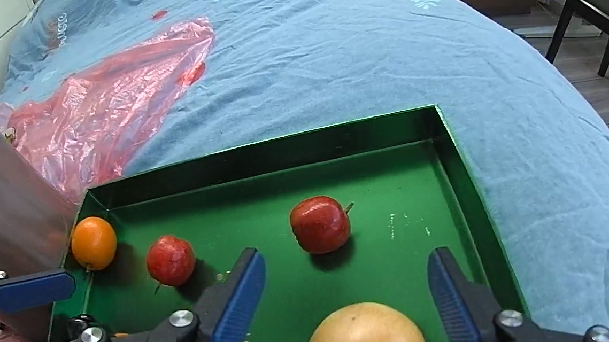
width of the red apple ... 34 mm
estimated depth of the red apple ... 178 mm
